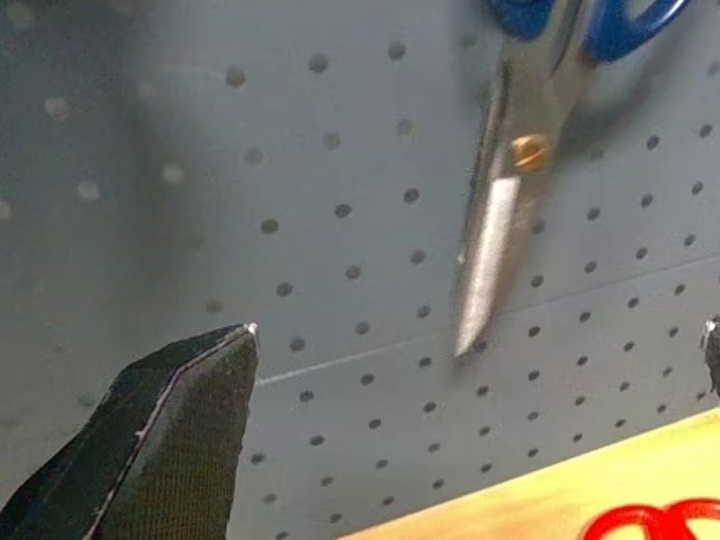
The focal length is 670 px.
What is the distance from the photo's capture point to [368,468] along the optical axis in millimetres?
304

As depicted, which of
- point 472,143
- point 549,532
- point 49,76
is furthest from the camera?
point 549,532

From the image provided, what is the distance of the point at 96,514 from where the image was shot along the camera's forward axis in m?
0.06

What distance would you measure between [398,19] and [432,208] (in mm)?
66

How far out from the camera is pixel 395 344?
269mm

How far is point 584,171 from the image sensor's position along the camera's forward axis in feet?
0.81

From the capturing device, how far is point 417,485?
31.6cm

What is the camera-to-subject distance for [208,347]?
0.300 feet

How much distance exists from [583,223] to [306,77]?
0.414 ft

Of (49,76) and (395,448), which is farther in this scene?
(395,448)

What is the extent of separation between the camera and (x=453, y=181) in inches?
9.12

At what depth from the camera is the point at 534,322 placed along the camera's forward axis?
28.2 centimetres

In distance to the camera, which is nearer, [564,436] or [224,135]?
[224,135]

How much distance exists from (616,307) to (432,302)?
0.09 metres

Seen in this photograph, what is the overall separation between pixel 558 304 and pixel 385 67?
132 millimetres

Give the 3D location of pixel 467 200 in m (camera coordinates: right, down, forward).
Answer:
(0.038, -0.025, 0.237)

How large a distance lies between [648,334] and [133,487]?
28.5cm

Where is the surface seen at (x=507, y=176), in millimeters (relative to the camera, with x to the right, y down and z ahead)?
(50, -31, 222)

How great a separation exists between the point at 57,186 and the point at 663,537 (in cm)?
26.5

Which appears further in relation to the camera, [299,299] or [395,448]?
[395,448]

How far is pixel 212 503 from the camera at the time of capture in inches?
3.36

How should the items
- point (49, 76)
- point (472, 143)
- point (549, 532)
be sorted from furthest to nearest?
1. point (549, 532)
2. point (472, 143)
3. point (49, 76)

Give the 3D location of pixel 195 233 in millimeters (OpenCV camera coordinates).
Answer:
(-53, -12, 221)
